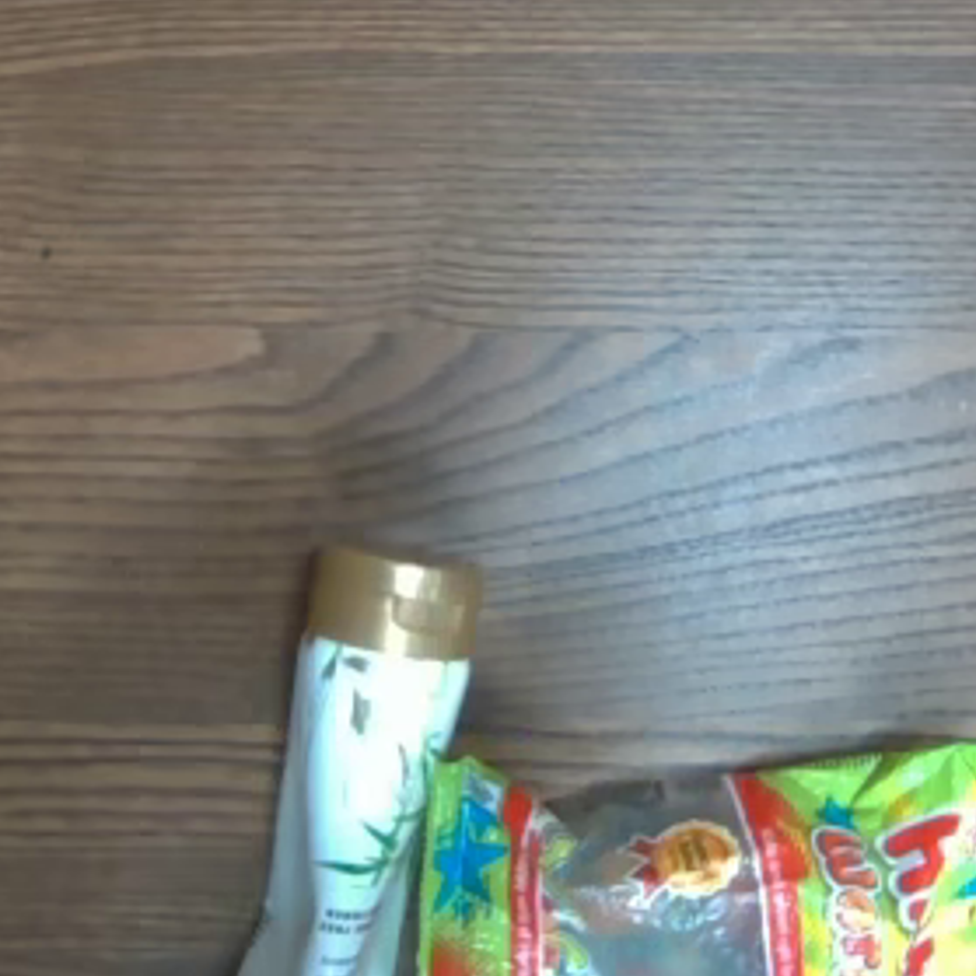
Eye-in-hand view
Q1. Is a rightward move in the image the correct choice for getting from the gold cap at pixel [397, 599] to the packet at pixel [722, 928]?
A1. yes

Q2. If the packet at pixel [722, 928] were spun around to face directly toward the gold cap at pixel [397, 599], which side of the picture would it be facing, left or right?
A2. left

